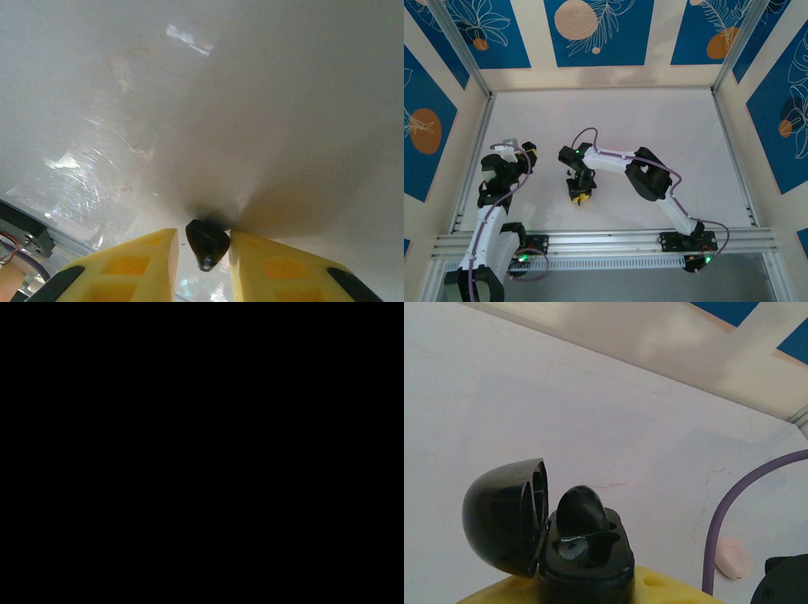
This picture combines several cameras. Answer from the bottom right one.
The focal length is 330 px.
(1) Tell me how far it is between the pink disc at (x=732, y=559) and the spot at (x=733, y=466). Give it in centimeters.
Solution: Somewhere around 22.2 cm.
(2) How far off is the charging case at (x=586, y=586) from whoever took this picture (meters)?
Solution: That's 0.059 m.
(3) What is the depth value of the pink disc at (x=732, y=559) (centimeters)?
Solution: I'd say 37.2 cm.
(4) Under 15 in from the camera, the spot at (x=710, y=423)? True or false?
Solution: False
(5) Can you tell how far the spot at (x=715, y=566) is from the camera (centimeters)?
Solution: Estimated at 38.0 cm.
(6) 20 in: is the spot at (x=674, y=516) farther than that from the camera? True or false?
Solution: False
